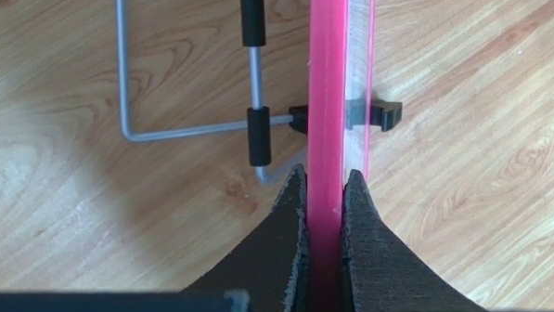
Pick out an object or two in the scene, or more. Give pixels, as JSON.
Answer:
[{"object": "wire stand", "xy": [186, 5]}]

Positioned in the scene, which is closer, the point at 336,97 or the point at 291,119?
the point at 336,97

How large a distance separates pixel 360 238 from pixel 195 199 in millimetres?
283

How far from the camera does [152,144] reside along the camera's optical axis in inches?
14.18

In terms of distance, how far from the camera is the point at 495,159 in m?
0.46

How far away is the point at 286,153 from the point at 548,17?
0.23m

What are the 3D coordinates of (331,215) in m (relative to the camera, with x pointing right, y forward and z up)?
(0.010, 0.112, -0.011)

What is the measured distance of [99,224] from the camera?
363 millimetres

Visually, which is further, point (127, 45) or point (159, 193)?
point (159, 193)

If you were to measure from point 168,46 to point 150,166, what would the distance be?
71 mm

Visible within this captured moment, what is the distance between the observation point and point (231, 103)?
370 mm

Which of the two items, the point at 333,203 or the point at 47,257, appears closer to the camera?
the point at 333,203

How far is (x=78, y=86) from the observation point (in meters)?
0.34

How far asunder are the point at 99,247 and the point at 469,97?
0.891 feet

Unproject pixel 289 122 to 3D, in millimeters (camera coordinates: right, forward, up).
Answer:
(8, 385, 22)

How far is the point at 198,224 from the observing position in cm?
38.5

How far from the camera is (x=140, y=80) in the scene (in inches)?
13.67

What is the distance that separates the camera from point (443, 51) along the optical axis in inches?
16.35
